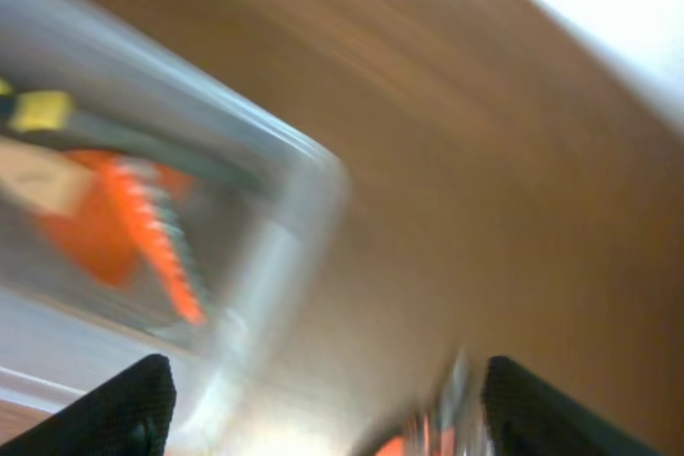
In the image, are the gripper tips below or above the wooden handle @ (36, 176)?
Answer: Below
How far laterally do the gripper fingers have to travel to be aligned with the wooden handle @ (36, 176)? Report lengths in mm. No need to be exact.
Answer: Left: 186 mm
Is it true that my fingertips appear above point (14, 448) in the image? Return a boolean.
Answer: True
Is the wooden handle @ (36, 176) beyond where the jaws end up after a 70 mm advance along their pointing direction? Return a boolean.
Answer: True
